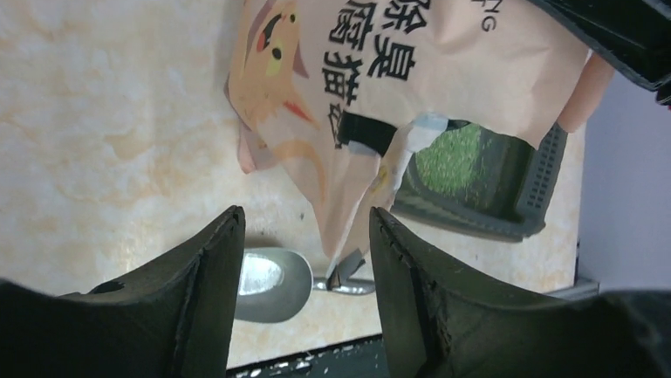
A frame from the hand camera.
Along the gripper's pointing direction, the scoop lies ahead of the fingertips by 97 mm.
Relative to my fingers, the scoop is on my left.
